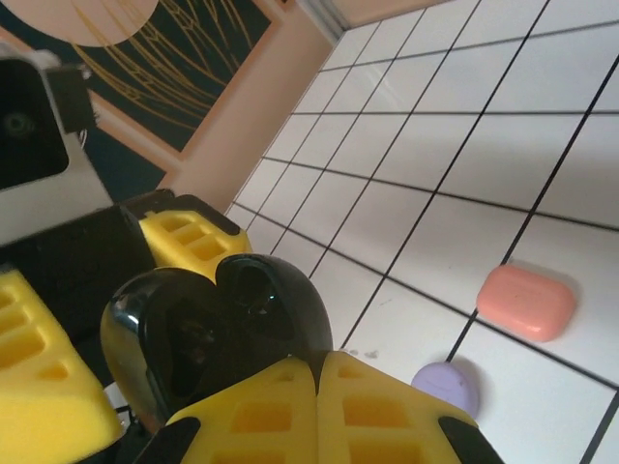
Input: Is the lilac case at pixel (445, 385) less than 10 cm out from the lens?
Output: no
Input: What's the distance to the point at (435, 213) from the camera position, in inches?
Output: 14.9 in
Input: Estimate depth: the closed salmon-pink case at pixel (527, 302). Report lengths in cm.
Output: 26.0 cm
